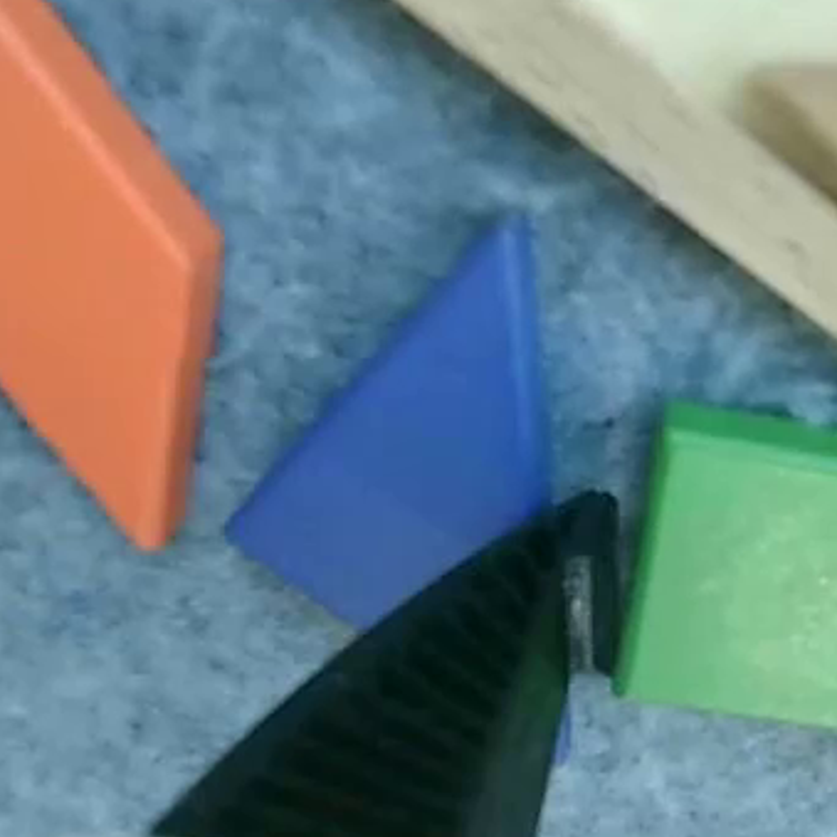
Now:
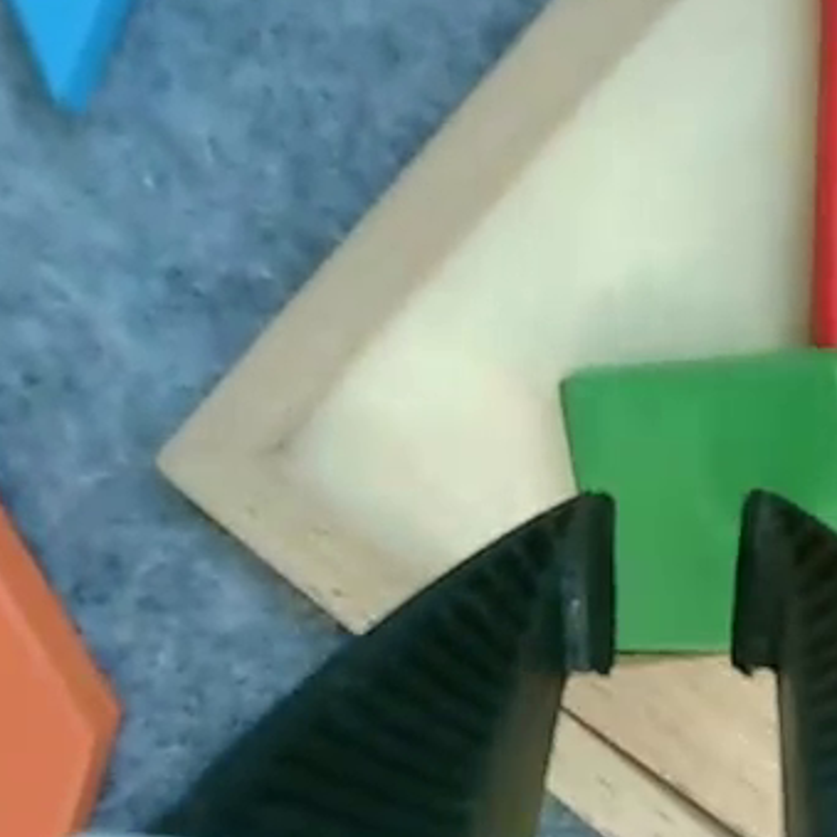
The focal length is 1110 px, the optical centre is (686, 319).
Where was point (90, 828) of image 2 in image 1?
[206, 387]
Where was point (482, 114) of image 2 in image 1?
out of view
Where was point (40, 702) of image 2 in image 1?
[109, 213]
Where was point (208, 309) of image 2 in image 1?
out of view
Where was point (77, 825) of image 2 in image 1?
[188, 378]
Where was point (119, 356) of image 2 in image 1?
out of view
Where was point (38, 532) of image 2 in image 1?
out of view
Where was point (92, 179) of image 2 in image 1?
out of view
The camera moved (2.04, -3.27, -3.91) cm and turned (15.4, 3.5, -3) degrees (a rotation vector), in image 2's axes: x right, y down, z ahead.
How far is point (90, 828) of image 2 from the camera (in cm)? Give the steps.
Same point in image 1: (206, 387)
Lens distortion: small
Corrected for the turn = (206, 387) rotated by (-15.4, -3.5, 3) degrees = (83, 676)
Parallax in y = 676 - 828 = -152 px
Pixels from centre = 676 - 319 = 357 px
Depth = (focal length · move down - pixels from centre · move ahead) / parallax = (1110 · (-3.27) - 357 · (-3.91)) / (-152) = (-3629.7 - (-1395.87)) / (-152) = -2233.83 / (-152) = 14.7 cm
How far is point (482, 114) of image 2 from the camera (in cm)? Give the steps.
Same point in image 1: out of view, so can't triangulate
Depth ≈ 13.2 cm
